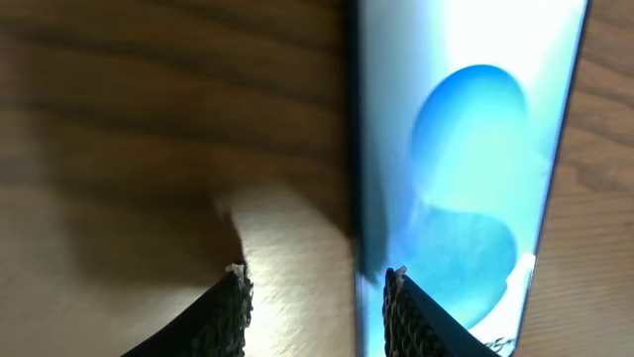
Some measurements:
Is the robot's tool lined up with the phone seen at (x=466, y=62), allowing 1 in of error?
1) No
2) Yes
1

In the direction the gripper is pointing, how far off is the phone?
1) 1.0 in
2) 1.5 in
1

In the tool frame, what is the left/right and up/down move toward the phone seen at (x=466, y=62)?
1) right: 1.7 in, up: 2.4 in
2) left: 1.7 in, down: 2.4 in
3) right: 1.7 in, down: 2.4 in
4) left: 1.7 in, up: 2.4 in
1

